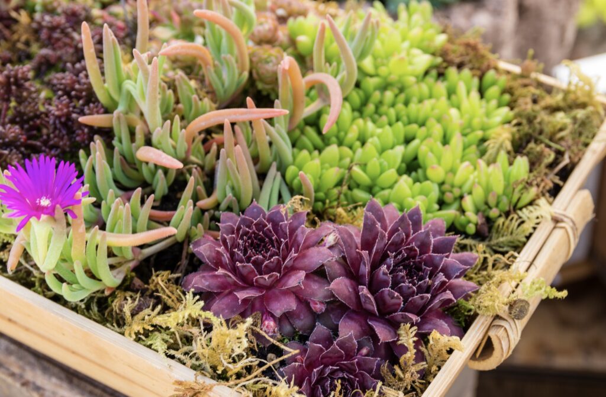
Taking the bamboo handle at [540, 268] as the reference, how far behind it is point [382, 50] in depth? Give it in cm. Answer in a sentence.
From the viewpoint, point [382, 50] is farther than the bamboo handle at [540, 268] by approximately 8.5 cm.

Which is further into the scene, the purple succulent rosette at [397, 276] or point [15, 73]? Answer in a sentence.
Of the purple succulent rosette at [397, 276] and point [15, 73], the one sitting further away is point [15, 73].

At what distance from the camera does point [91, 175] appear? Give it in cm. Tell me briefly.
The depth of point [91, 175] is 45.6 cm.

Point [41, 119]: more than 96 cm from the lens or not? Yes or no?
No

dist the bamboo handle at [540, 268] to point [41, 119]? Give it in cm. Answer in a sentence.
The 3D distance between the bamboo handle at [540, 268] and point [41, 119] comes to 28.1 cm.

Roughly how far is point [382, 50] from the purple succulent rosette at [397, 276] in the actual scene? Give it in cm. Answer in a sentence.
Between point [382, 50] and the purple succulent rosette at [397, 276], the distance is 18.3 cm.

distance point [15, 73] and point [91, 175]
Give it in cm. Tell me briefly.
Point [15, 73] and point [91, 175] sit about 9.5 cm from each other.

